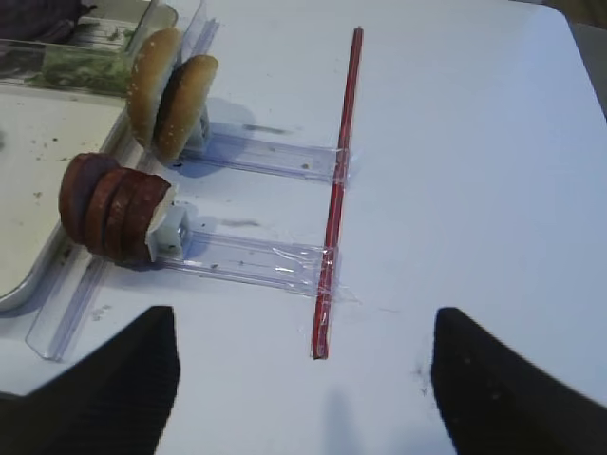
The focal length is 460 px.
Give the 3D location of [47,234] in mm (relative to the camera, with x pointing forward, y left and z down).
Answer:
(352, 192, 5)

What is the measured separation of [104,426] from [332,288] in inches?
10.64

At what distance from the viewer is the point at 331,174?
0.410 metres

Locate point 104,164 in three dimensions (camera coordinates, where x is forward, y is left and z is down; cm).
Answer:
(31.5, 13.4, -4.2)

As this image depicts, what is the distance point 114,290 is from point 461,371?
0.286 metres

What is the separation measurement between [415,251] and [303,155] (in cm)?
13.4

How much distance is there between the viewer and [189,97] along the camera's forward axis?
13.26 inches

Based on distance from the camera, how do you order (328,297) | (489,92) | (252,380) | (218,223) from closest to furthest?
(252,380) → (328,297) → (218,223) → (489,92)

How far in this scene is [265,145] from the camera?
0.424m

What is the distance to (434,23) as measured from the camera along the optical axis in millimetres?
565

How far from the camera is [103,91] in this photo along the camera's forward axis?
1.449ft

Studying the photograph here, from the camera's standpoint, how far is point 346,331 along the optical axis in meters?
0.327

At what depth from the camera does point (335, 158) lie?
0.422m

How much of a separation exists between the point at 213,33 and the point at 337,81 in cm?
15.5

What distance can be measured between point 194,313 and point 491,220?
9.95 inches

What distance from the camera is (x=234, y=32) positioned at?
0.524 metres

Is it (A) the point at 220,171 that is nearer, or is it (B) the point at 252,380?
(B) the point at 252,380

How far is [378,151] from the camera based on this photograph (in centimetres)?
43.1

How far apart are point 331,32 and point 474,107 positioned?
0.188m

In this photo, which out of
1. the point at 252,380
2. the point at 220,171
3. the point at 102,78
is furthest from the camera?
the point at 102,78

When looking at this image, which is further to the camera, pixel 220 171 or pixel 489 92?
pixel 489 92

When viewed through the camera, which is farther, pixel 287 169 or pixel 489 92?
pixel 489 92

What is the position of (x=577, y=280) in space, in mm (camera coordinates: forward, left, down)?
(364, -213, 41)
